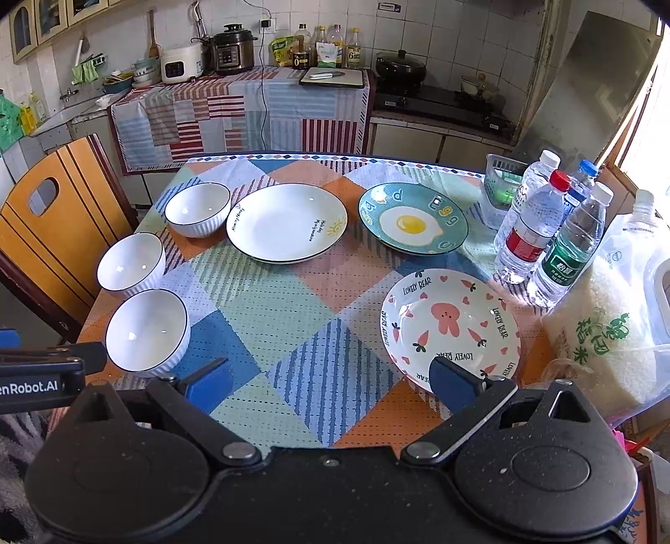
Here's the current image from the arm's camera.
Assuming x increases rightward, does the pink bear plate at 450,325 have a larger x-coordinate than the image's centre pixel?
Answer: yes
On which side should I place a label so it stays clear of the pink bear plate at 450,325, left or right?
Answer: left
